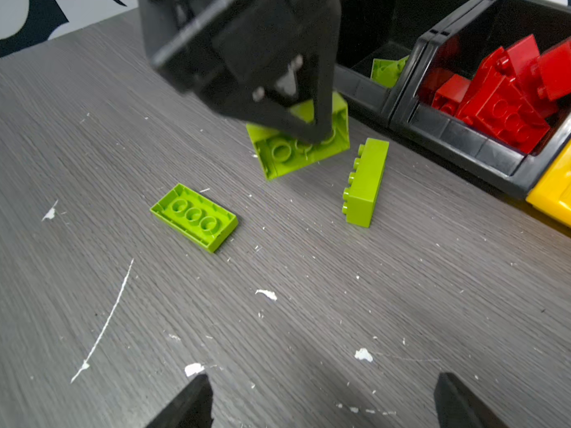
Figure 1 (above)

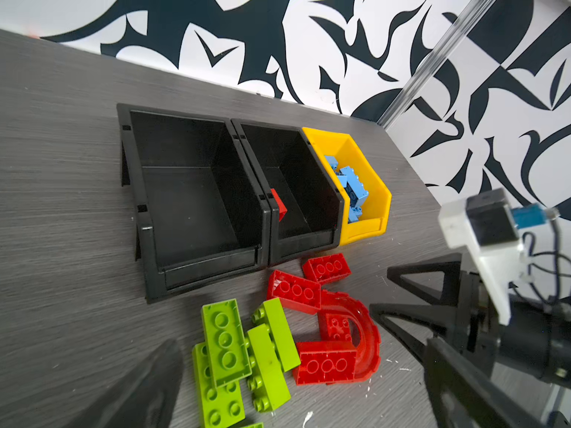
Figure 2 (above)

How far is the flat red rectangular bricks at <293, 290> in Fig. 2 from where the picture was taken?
Roughly 12.1 in.
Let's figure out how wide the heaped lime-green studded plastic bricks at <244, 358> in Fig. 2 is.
1.3 in wide.
